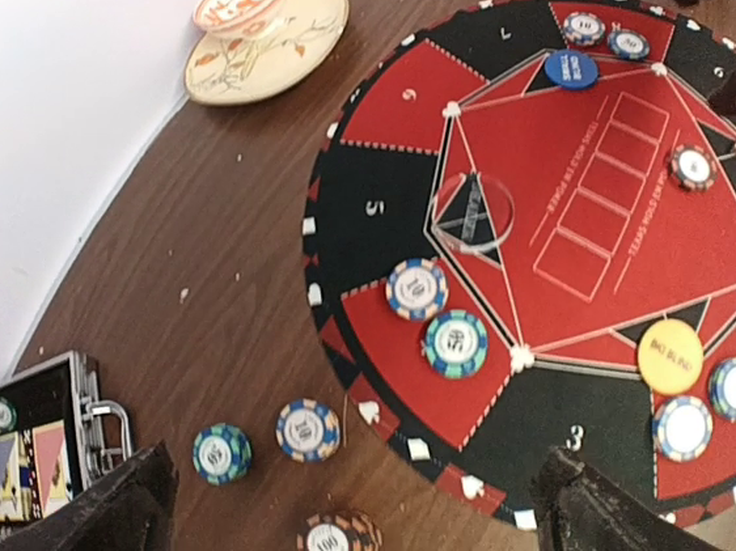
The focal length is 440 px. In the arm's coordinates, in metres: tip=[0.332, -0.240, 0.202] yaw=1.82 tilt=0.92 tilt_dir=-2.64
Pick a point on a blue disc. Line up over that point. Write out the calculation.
Blue disc: pixel (571, 70)
Spot straight below the gripper: (444, 458)
Offset right in the picture ≈ 0.142 m
Offset up in the picture ≈ 0.293 m
Picture right, in the arm's axes = (cos(yaw), sin(yaw)) = (cos(1.82), sin(1.82)) = (-0.247, 0.969)
Picture up, in the arm's axes = (-sin(yaw), cos(yaw)) = (-0.969, -0.247)
Move = offset right × picture right + offset up × picture up = 0.142 × (-0.247, 0.969) + 0.293 × (-0.969, -0.247) = (-0.319, 0.065) m
Target = tip + move = (0.332, -0.240) + (-0.319, 0.065) = (0.013, -0.175) m
Distance to move = √((-0.319)² + 0.065²) = 0.326 m
Already lined up (within 0.02 m)? 0.326 ≥ 0.02, so no
